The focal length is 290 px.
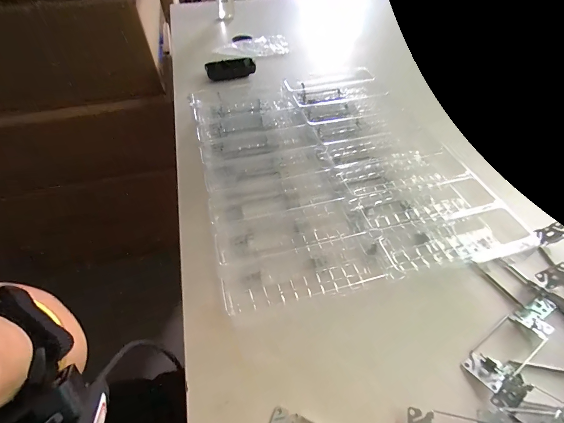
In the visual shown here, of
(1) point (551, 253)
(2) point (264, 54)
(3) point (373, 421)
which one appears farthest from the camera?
(2) point (264, 54)

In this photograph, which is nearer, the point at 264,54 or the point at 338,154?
the point at 338,154

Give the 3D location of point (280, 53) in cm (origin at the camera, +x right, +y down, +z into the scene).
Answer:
(-0.4, -39.4, 71.8)

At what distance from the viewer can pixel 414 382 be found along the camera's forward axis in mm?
279

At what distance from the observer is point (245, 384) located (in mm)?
278

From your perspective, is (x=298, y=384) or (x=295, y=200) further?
(x=295, y=200)

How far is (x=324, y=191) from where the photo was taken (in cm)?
38.9

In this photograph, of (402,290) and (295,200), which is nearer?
(402,290)

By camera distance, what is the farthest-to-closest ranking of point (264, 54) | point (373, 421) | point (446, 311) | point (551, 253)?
point (264, 54) > point (551, 253) > point (446, 311) > point (373, 421)

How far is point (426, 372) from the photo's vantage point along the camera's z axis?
0.933 ft

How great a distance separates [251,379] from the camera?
0.919 feet

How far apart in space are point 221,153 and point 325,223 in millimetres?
192

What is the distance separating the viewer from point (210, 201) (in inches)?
14.31

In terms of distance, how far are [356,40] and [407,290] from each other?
1655 millimetres

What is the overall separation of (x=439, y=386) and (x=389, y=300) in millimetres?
87

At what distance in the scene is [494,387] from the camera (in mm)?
268

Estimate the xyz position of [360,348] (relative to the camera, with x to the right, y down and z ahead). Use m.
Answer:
(0.080, 0.139, 0.293)

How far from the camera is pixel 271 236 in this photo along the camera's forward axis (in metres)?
0.37

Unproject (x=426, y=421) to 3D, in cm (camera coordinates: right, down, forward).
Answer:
(12.5, 18.1, 25.0)

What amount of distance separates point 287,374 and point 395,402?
10.3cm

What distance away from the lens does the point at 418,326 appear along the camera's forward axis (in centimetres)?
30.2

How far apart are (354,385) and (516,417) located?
14.2 centimetres

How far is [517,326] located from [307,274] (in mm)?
231
